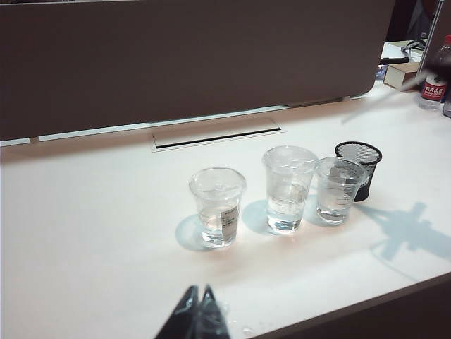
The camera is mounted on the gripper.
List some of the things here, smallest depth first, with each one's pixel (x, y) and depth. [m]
- clear plastic cup: [218, 192], 0.515 m
- clear plastic cup: [289, 169], 0.526 m
- clear plastic cup: [340, 179], 0.569 m
- black mesh pen holder: [368, 156], 0.663 m
- plastic bottle: [433, 90], 1.061 m
- brown cardboard box: [396, 75], 1.248 m

